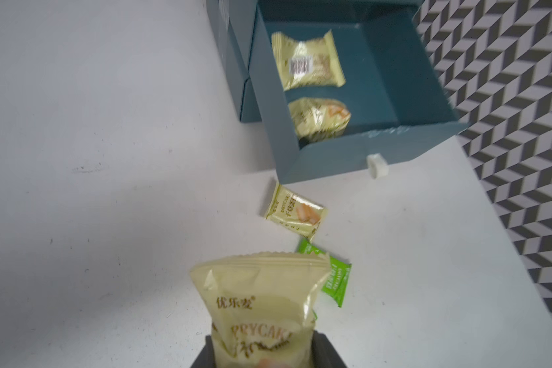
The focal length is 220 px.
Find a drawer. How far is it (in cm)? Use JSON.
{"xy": [404, 118], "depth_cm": 27.8}
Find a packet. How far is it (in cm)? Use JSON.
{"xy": [258, 291], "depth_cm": 8.0}
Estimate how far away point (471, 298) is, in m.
0.34
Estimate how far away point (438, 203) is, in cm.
38.2
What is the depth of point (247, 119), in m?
0.33
